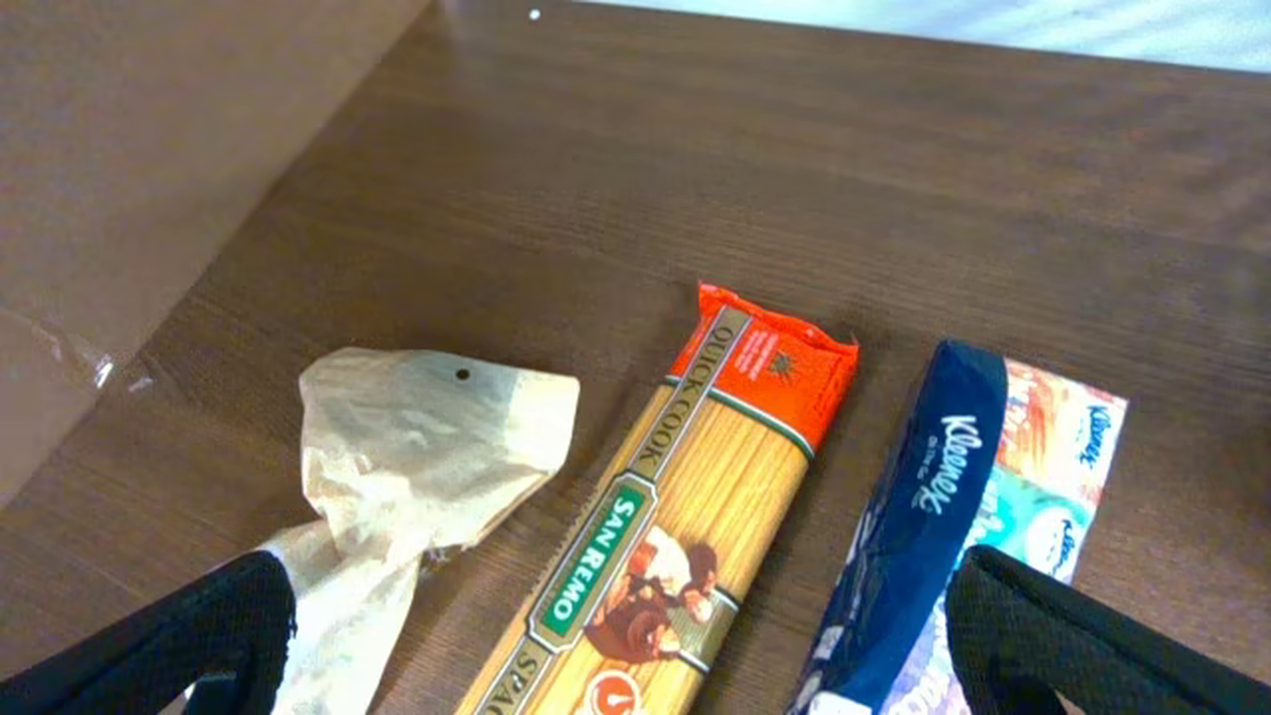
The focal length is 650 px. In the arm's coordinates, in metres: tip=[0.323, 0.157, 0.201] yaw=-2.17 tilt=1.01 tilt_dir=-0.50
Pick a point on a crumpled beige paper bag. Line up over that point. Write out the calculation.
Crumpled beige paper bag: at (408, 467)
Where the gripper would land: (706, 689)
Offset right in the image ≈ -0.132 m
Offset up in the image ≈ 0.090 m
Image right, in the arm's axes = (cos(yaw), sin(yaw)) = (cos(-2.17), sin(-2.17)) = (-0.564, -0.826)
Image up, in the arm's axes = (-sin(yaw), cos(yaw)) = (0.826, -0.564)
Move = offset right × image right + offset up × image up = -0.132 × (-0.564, -0.826) + 0.090 × (0.826, -0.564) = (0.149, 0.058) m
New position = tip + move = (0.323, 0.157) + (0.149, 0.058) = (0.472, 0.215) m
Length of the move = √(0.149² + 0.058²) = 0.160 m
Lined up before the move (within 0.02 m)? 0.160 ≥ 0.02, so no
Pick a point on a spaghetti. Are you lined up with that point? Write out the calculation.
Spaghetti: at (686, 525)
Where the gripper would land: (706, 689)
Offset right in the image ≈ -0.006 m
Offset up in the image ≈ 0.062 m
Image right, in the arm's axes = (cos(yaw), sin(yaw)) = (cos(-2.17), sin(-2.17)) = (-0.564, -0.826)
Image up, in the arm's axes = (-sin(yaw), cos(yaw)) = (0.826, -0.564)
Move = offset right × image right + offset up × image up = -0.006 × (-0.564, -0.826) + 0.062 × (0.826, -0.564) = (0.055, -0.030) m
New position = tip + move = (0.323, 0.157) + (0.055, -0.030) = (0.378, 0.127) m
Length of the move = √(0.055² + (-0.030)²) = 0.063 m
Lined up (within 0.02 m)? 0.063 ≥ 0.02, so no
